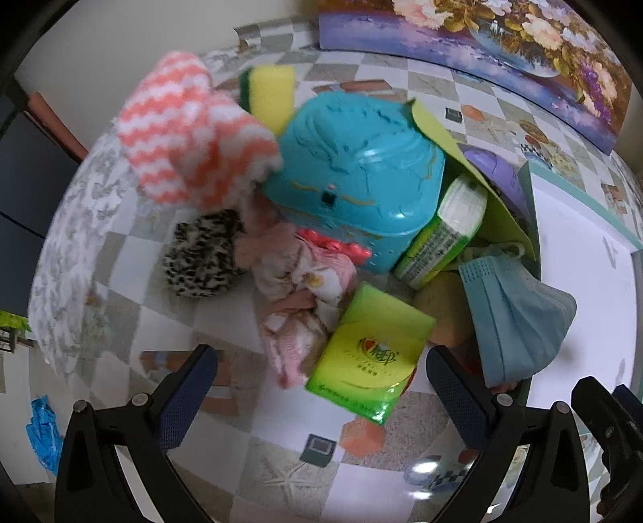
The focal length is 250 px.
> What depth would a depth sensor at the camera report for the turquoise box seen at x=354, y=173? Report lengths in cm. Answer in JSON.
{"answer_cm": 9.2}
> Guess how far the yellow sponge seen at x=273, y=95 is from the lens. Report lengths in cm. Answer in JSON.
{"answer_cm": 10.2}
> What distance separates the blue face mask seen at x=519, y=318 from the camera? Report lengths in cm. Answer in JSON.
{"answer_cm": 10.4}
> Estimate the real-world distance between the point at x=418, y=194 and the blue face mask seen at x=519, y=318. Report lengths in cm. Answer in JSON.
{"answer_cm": 9.4}
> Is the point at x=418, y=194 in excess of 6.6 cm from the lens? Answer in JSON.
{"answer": true}
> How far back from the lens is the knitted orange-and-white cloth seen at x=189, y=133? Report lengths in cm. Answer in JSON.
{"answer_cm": 9.0}
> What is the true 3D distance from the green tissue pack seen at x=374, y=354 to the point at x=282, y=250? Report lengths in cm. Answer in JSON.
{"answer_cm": 7.0}
